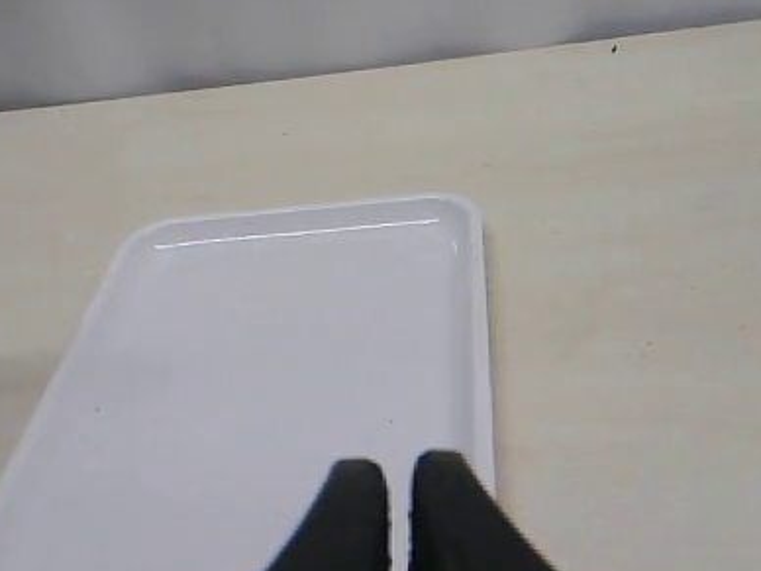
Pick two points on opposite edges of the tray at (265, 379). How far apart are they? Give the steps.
Actual span ≈ 19.6 cm
Edges: (34, 415), (491, 410)
Span in the image = sqrt((491 - 34)^2 + (415 - 410)^2) = 457 px
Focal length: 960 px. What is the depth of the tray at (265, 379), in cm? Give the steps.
Distance = focal length * actual span / span in the image = 960 * 19.6 / 457 = 41.2 cm
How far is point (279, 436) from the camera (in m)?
0.40
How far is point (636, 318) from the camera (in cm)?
43.6
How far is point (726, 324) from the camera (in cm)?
42.5
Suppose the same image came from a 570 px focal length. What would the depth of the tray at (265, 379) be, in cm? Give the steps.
Distance = focal length * actual span / span in the image = 570 * 19.6 / 457 = 24.4 cm
